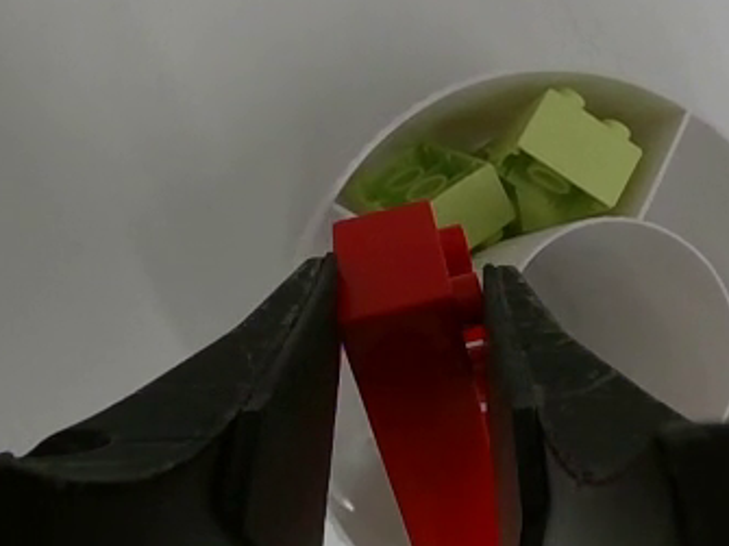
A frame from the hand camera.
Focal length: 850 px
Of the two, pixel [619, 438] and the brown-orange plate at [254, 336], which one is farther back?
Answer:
I don't see a brown-orange plate.
